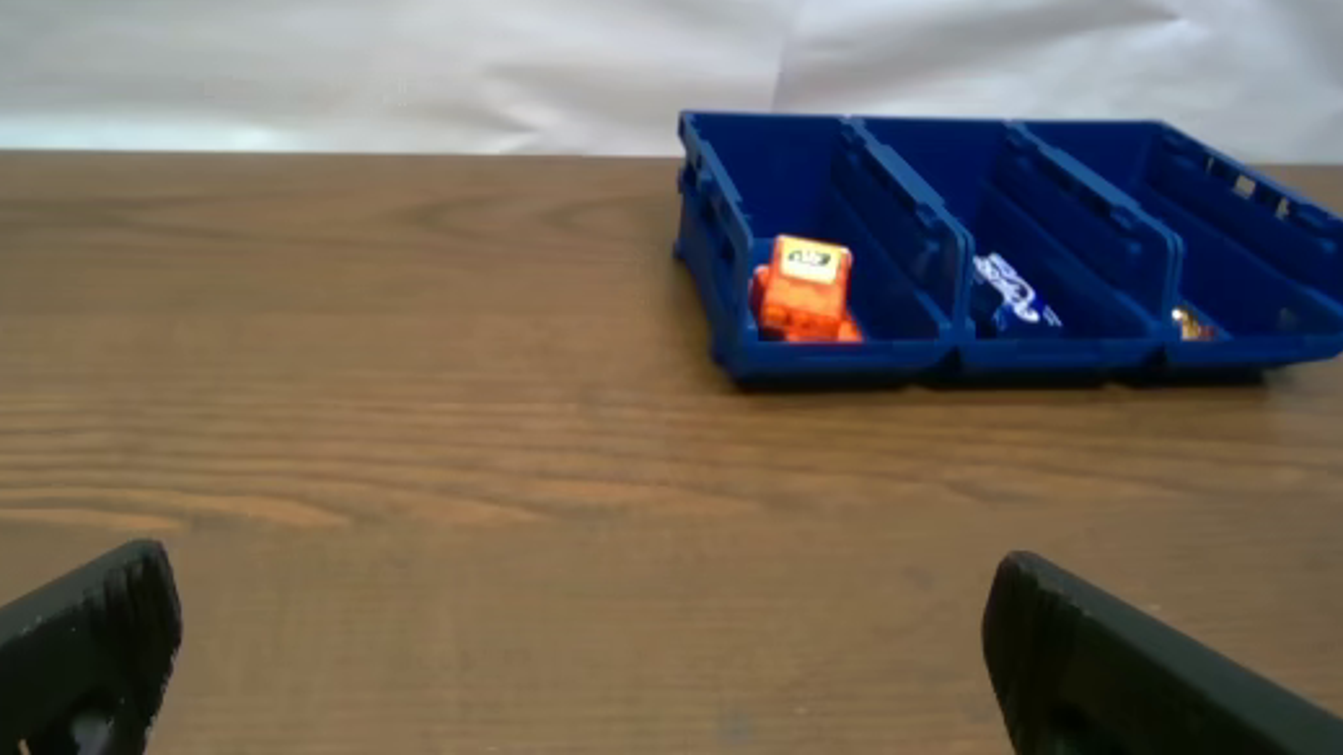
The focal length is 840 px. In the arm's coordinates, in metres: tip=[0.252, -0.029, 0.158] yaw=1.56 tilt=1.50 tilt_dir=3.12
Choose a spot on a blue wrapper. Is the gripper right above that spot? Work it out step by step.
Blue wrapper: pixel (1010, 311)
Spot straight below the gripper: below the image
Error right in the image ≈ 0.205 m
Error up in the image ≈ 0.288 m
Image right, in the arm's axes = (cos(yaw), sin(yaw)) = (cos(1.56), sin(1.56)) = (0.011, 1.000)
Image up, in the arm's axes = (-sin(yaw), cos(yaw)) = (-1.000, 0.011)
Move = error right × image right + error up × image up = 0.205 × (0.011, 1.000) + 0.288 × (-1.000, 0.011) = (-0.286, 0.208) m
New position = tip + move = (0.252, -0.029) + (-0.286, 0.208) = (-0.034, 0.179) m
Distance to move = √((-0.286)² + 0.208²) = 0.354 m
Lined up (within 0.02 m)? 0.354 ≥ 0.02, so no
